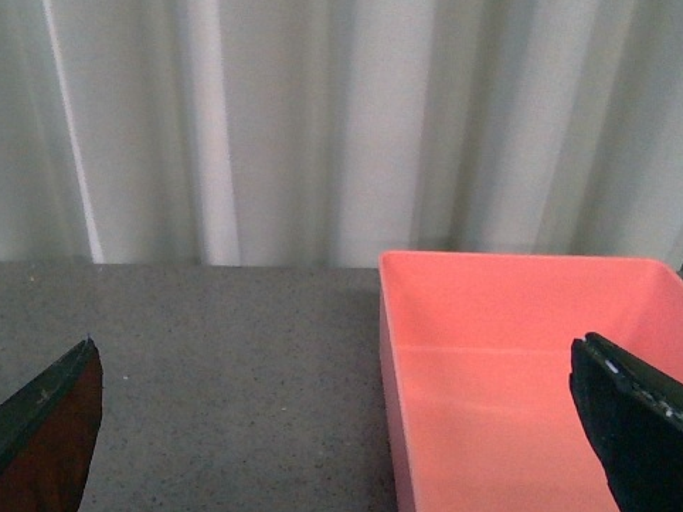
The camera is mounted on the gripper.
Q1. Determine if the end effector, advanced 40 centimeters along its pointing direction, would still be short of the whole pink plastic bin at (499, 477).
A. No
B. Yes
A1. A.

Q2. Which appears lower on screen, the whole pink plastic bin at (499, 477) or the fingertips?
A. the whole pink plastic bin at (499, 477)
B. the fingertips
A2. A.

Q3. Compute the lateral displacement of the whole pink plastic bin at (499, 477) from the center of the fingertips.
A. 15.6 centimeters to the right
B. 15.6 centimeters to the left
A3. A.

